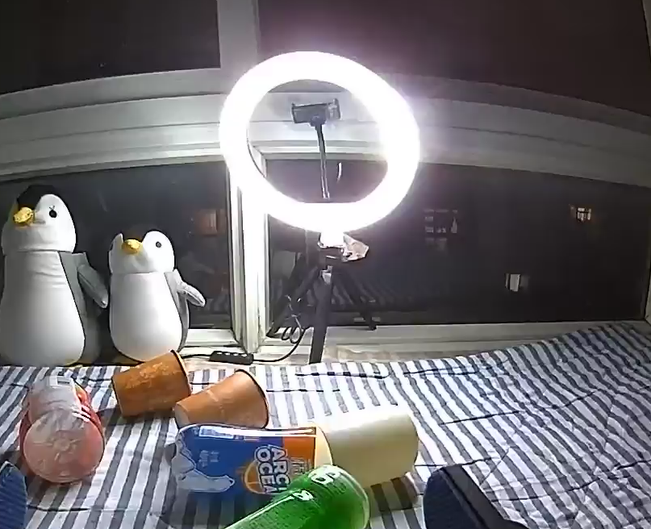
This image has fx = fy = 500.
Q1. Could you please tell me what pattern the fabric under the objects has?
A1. Dark and white stripes

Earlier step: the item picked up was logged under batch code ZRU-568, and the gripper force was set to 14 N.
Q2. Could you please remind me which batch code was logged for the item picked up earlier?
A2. ZRU-568

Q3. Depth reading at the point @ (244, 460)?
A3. around 40.0 cm

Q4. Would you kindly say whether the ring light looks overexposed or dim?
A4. Overexposed

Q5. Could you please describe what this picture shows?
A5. Two plush penguins and a lit ring light stand by a window at night, with cups, a blue and orange pack, a green container and a reddish container lying on a cloth in front.

